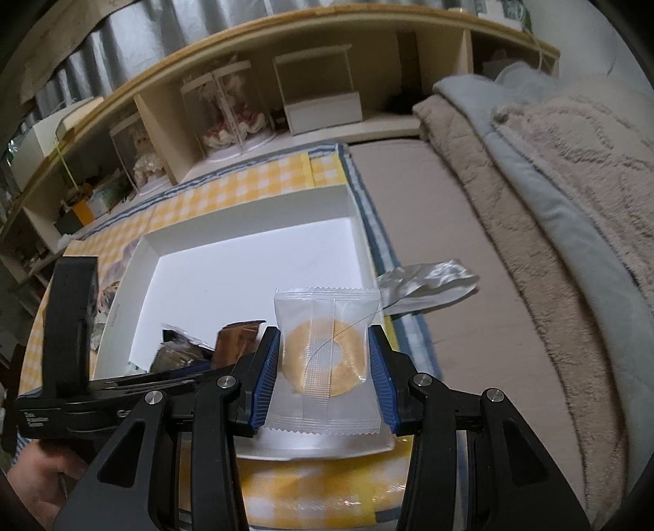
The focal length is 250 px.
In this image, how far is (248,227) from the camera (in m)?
0.31

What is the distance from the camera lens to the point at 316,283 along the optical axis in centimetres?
25.1

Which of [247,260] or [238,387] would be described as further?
[247,260]

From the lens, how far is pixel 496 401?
58 mm

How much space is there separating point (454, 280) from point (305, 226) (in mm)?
183

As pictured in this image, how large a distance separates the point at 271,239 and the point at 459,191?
11.16 inches

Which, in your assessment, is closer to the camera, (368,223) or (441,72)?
(368,223)

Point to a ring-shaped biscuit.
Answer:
(325, 360)

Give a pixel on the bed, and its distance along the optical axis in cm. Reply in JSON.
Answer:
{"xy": [450, 229], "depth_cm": 28.8}

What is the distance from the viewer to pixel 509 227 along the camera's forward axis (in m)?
0.23

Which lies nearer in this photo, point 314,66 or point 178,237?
point 178,237

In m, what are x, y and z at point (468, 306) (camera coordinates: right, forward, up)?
(0.149, 0.223, -0.039)

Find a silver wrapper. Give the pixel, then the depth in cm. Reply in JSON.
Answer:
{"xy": [425, 288], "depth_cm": 23.4}

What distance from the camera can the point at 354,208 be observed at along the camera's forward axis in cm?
25.3

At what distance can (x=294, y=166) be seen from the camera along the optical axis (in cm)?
37.7

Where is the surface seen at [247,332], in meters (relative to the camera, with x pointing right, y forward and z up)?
(-0.060, 0.194, -0.052)

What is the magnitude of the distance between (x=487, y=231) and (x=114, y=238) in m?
0.67

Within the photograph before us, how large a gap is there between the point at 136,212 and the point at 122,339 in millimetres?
335

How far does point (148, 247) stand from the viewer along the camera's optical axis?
0.31 meters

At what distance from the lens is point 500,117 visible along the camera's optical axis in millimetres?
218
